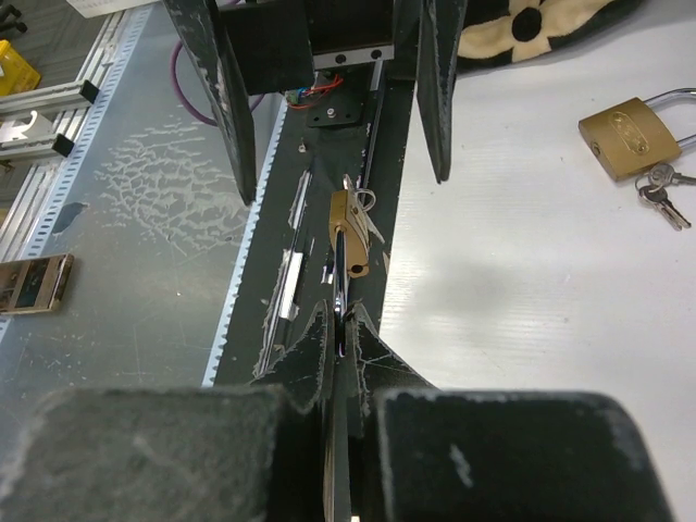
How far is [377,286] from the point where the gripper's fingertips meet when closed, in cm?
25.4

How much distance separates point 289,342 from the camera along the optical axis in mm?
404

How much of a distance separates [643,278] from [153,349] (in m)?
0.46

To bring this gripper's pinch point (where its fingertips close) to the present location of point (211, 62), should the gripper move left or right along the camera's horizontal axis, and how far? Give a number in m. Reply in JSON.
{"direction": "left", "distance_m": 0.056}

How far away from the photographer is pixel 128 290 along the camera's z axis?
50.2cm

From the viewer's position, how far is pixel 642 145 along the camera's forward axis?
0.34 m

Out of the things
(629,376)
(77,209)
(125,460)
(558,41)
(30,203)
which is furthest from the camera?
(30,203)

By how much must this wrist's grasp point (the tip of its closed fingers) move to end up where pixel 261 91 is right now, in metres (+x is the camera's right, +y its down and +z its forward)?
(-0.046, -0.111, 0.083)

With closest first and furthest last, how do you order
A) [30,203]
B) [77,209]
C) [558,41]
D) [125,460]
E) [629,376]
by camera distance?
1. [125,460]
2. [629,376]
3. [558,41]
4. [77,209]
5. [30,203]

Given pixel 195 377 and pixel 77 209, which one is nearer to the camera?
pixel 195 377

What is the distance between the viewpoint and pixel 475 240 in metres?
0.38

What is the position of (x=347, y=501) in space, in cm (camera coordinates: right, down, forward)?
(0.0, 4.5, 7.9)

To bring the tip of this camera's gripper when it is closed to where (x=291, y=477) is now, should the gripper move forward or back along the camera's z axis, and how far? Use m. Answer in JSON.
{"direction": "back", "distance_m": 0.109}

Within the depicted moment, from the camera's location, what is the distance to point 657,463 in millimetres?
277

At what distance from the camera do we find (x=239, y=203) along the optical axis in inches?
19.38

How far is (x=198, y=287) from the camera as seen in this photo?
466 millimetres

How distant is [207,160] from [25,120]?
429 mm

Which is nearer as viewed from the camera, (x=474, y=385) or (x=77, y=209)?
(x=474, y=385)

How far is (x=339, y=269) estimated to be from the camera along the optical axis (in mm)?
154

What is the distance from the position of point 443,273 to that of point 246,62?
24.1 centimetres

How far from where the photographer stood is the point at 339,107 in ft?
1.59

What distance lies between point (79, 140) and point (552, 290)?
27.85 inches

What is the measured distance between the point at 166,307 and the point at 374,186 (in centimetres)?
26.5

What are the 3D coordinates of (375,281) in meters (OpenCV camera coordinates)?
(0.026, 0.018, 0.404)

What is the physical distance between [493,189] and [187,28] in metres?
0.30

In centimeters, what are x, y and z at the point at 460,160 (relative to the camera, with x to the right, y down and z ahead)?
(11.1, -10.1, 41.8)

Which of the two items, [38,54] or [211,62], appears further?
[38,54]
